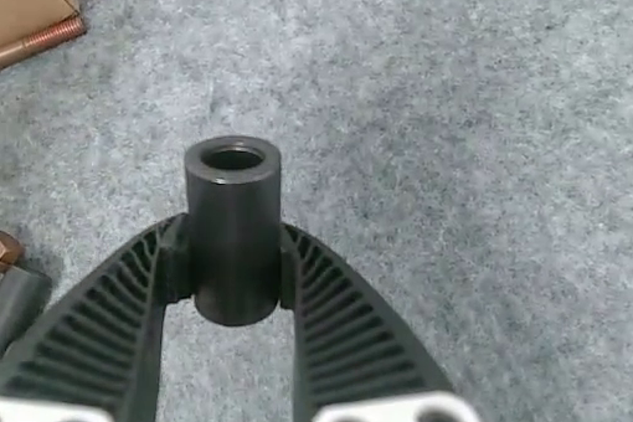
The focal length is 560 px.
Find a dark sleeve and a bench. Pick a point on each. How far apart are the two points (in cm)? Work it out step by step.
Dark sleeve: at (232, 186), depth ≈ 10.6 cm
Bench: at (454, 31), depth ≈ 24.6 cm
Difference in the image plane ≈ 10.6 cm
Depth difference = 24.6 - 10.6 = 14.0 cm
Straight-line distance = √(difference in the image plane² + depth difference²) = √(10.6² + 14.0²) = 17.6 cm
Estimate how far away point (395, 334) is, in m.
0.09
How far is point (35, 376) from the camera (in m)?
0.08
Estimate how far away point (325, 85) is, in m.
0.25
